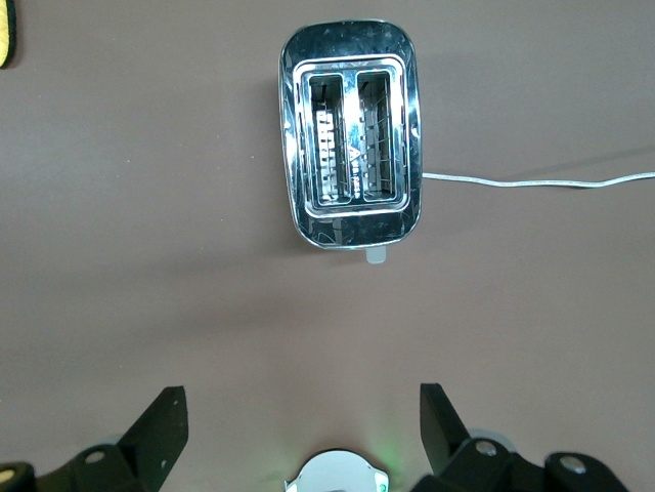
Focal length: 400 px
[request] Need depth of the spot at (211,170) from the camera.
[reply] 61.7 cm.
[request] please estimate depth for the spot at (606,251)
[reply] The depth is 66.4 cm.
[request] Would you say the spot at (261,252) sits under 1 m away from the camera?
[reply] yes
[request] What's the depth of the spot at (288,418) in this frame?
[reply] The camera is 70.1 cm from the spot at (288,418).
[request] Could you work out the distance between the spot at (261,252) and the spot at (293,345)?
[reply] 17.0 cm
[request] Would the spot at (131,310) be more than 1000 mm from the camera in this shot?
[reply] no
